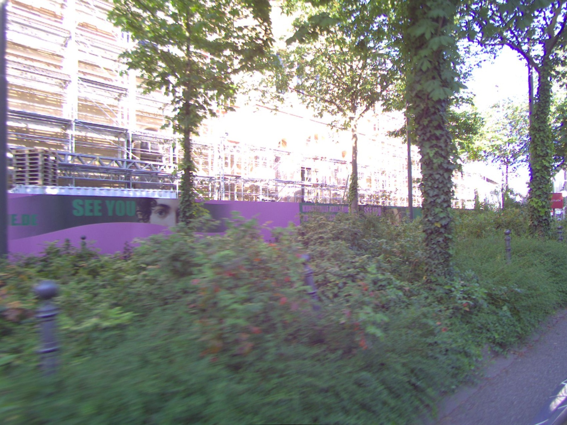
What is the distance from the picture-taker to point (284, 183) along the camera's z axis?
1085 inches

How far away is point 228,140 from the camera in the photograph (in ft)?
68.8

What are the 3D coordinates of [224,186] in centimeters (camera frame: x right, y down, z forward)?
(-373, -162, 2234)

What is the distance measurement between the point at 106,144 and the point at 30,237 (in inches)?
428

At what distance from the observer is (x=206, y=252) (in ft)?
15.8

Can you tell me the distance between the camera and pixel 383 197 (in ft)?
32.7

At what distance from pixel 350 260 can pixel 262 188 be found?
1857cm

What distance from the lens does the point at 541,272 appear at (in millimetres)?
5714

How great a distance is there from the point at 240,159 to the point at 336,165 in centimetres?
1127

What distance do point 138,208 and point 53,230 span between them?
183cm

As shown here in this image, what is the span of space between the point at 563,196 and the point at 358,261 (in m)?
35.4

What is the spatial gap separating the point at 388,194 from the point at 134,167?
13838 millimetres

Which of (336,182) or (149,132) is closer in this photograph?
(149,132)

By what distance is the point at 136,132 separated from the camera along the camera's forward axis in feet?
62.3

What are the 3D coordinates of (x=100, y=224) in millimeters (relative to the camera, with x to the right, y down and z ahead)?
(-4231, 251, 8205)

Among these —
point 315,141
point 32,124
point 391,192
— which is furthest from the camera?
point 315,141

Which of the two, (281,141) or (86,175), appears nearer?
(86,175)

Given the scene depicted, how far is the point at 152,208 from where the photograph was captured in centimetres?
902

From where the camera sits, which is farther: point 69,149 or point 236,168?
point 236,168

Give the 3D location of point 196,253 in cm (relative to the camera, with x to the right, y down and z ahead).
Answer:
(-110, 51, 452)

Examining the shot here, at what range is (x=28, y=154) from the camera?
13.3m

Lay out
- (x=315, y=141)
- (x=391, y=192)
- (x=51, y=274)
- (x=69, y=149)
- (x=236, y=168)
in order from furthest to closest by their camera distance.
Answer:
(x=315, y=141)
(x=236, y=168)
(x=69, y=149)
(x=391, y=192)
(x=51, y=274)

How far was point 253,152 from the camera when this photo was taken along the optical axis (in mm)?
24326
